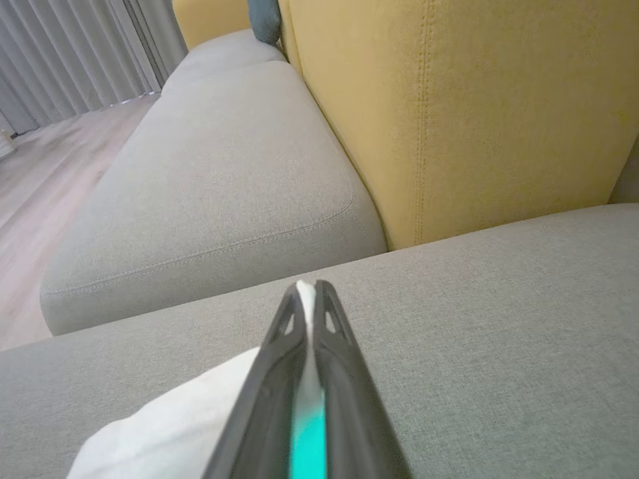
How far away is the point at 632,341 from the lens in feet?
0.726

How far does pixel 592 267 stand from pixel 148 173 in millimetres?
691

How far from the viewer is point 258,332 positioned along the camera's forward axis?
28.4 cm

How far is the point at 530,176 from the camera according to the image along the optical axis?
1.352 feet

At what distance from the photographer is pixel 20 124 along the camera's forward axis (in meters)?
3.139

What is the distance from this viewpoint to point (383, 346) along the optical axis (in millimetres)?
249

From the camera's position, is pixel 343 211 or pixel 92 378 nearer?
pixel 92 378

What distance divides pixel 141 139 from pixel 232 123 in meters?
0.273

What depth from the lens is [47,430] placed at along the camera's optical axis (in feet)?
0.791

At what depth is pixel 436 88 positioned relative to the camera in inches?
13.65

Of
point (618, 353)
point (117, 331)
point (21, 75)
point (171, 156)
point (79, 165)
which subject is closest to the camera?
point (618, 353)

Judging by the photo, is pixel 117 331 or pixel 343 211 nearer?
pixel 117 331

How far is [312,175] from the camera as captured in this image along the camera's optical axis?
55.0 cm

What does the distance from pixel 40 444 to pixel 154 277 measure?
0.260 m

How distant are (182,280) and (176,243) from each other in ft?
0.182

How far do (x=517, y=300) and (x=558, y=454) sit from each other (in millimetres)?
120

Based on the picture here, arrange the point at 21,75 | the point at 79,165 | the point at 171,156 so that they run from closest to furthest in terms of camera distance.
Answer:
1. the point at 171,156
2. the point at 79,165
3. the point at 21,75

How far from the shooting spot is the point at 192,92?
1.122 meters

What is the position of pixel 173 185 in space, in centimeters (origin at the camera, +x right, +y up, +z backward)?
(-25.8, 9.4, -57.6)

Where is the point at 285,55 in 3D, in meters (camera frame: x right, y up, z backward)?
(-0.157, 0.846, -1.569)

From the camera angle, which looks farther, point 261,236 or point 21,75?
point 21,75

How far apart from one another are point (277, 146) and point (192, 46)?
89.44 inches

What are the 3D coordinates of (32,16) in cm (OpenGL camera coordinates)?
(-245.8, 192.1, -273.4)
